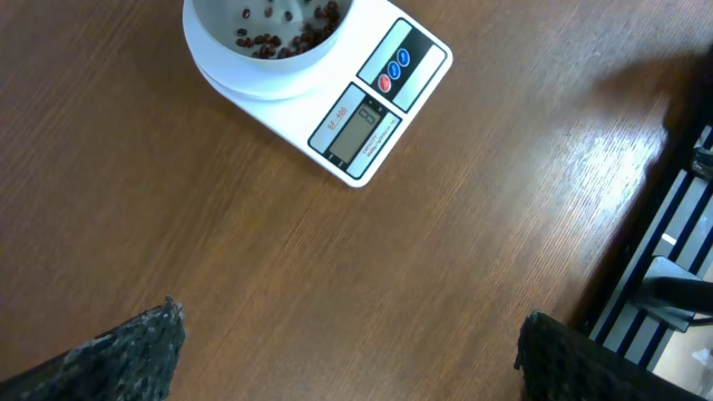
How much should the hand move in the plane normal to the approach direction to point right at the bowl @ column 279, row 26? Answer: 6.5 cm left, 7.1 cm up
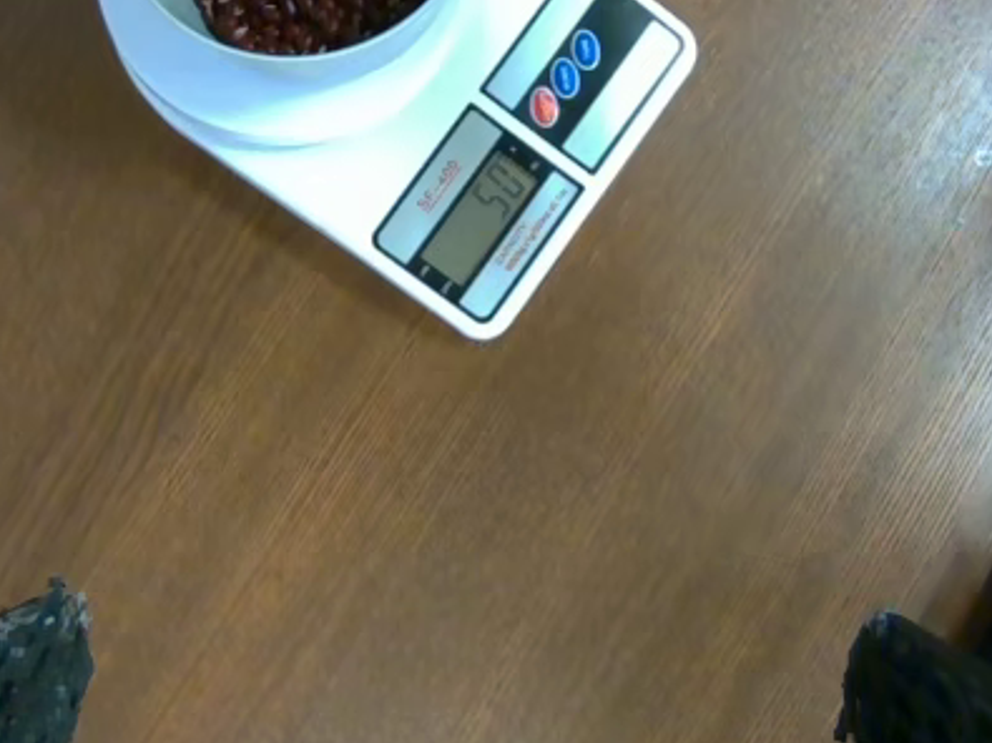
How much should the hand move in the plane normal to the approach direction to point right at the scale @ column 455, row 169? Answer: 1.0 cm left, 0.0 cm up
